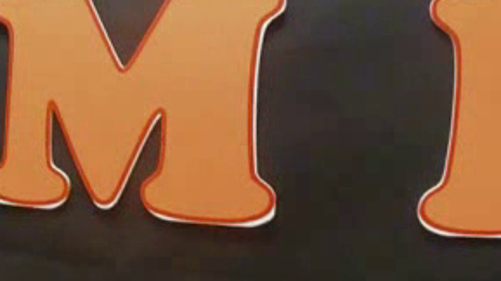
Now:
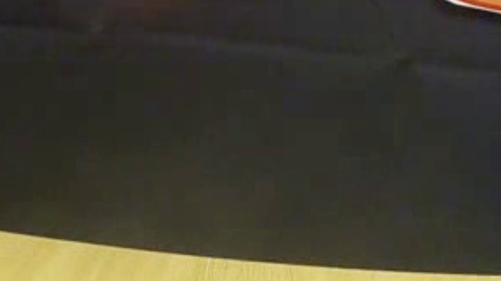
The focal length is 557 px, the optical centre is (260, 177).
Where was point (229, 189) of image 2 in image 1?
out of view
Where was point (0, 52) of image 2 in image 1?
[42, 277]
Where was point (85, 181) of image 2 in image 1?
out of view
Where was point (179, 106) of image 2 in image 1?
out of view
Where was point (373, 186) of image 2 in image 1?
out of view
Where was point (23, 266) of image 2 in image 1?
out of view
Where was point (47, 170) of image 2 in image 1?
out of view
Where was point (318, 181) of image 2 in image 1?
out of view
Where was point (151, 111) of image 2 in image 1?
out of view
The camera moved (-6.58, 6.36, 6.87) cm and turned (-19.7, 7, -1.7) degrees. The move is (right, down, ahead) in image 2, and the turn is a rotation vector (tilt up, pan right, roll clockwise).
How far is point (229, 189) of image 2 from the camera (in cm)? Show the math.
In image 1: out of view, so can't triangulate
Depth ≈ 60.2 cm
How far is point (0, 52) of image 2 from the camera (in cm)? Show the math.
In image 1: (42, 277)
Lens distortion: too large to triangulate
Depth ≈ 52.6 cm
